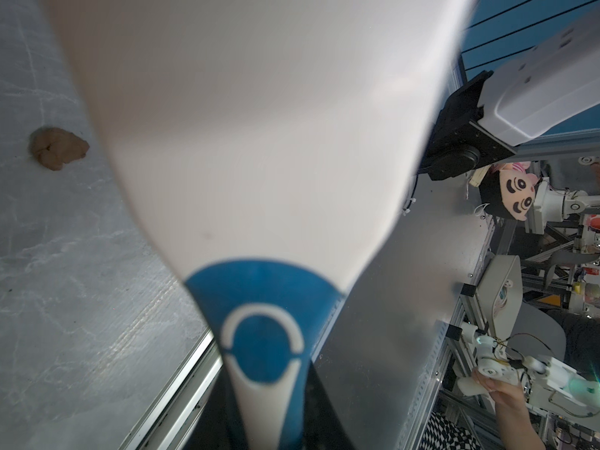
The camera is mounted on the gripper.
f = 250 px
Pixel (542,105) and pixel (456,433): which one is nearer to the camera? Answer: pixel (542,105)
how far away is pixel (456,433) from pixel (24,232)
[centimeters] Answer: 104.8
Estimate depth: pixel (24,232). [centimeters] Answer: 14.0
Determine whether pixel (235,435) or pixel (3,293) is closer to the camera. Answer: pixel (235,435)
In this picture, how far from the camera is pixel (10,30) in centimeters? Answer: 12.8
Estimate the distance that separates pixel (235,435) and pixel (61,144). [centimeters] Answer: 18.9
